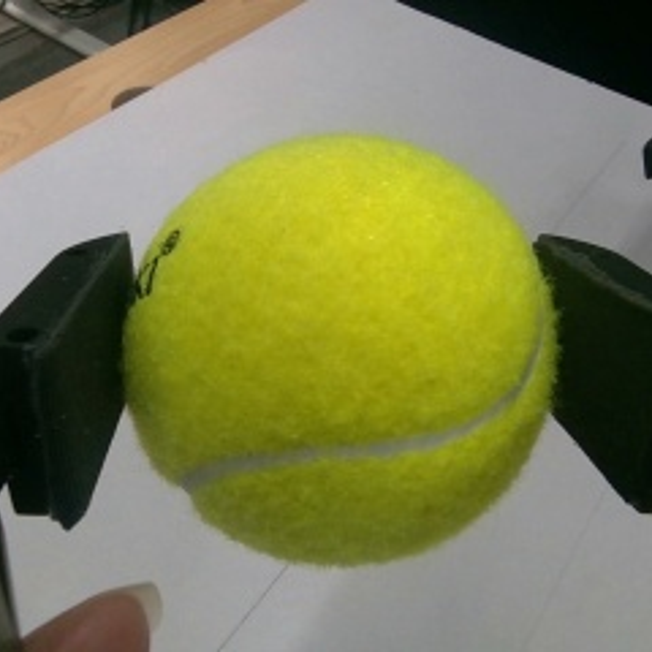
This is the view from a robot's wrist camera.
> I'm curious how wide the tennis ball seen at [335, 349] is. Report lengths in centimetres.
6.9
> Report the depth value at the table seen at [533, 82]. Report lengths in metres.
0.484
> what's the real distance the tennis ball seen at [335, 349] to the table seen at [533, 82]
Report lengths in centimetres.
49.3
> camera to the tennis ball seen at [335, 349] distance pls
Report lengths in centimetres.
7.9
